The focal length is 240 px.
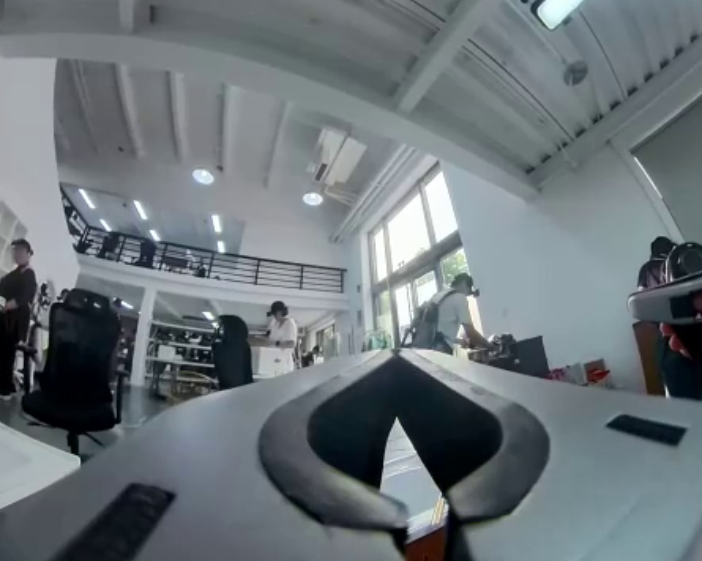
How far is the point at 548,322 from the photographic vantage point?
7.206ft

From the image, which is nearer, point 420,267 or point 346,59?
point 346,59

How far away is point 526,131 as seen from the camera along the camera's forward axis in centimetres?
168.2

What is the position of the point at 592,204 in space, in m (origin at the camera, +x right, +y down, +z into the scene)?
(2.504, -0.701, 1.652)

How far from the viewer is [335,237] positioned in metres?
7.914

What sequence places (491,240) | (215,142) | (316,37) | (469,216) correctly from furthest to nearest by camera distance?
(215,142), (469,216), (491,240), (316,37)

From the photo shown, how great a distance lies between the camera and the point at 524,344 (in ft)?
6.148

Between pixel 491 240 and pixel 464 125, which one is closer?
pixel 464 125

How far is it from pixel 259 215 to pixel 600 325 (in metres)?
8.197

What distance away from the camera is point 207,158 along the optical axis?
6336 millimetres

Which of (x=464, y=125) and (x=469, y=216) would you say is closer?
(x=464, y=125)

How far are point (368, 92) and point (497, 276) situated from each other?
8.934ft

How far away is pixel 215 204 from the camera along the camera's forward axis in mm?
6757

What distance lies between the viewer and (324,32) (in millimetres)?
1072

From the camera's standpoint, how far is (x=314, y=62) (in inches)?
49.87

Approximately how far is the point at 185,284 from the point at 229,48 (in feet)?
20.626

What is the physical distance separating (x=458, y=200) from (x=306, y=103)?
120.03 inches

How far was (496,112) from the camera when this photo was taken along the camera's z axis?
5.075ft

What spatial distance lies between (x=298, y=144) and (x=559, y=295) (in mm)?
6635

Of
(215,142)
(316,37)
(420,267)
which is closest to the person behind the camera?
(316,37)

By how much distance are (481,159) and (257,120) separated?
19.144ft

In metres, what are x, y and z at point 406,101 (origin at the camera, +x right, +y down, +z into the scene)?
(0.351, -1.249, 1.352)

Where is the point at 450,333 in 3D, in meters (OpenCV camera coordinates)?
(0.789, 0.452, 1.854)
